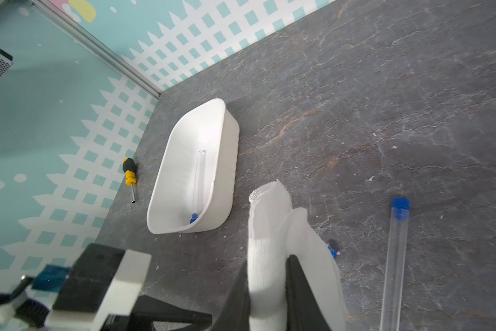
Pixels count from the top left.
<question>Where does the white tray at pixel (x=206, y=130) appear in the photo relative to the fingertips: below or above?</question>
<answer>above</answer>
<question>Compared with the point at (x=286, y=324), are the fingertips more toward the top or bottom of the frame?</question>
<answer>top</answer>
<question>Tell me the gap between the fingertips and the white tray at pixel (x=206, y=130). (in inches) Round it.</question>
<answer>16 inches</answer>
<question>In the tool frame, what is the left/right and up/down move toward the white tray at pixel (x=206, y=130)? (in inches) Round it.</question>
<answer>left 6 inches and down 2 inches</answer>
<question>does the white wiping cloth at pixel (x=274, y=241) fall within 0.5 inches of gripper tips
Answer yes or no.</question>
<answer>no</answer>
